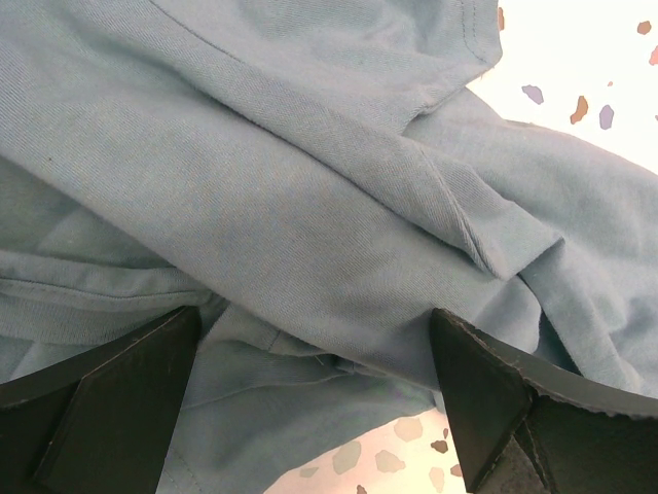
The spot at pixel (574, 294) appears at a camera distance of 7 in.
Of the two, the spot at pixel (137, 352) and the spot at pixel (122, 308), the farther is the spot at pixel (122, 308).
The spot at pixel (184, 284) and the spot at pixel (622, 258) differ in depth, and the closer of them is the spot at pixel (184, 284).
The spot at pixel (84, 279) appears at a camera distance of 5 in.
